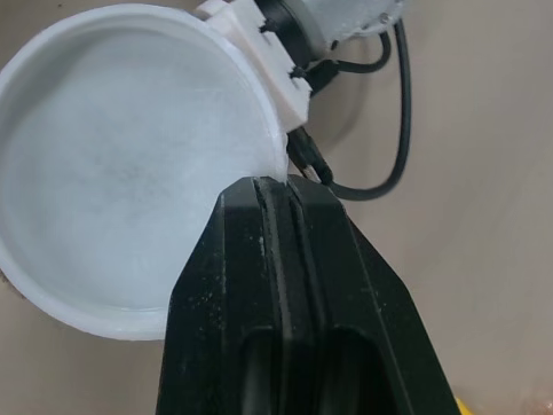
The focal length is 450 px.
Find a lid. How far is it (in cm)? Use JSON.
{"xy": [118, 170], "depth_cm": 11.0}
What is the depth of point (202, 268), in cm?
6.6
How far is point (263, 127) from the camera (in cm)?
10.4
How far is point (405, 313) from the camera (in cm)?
6.1
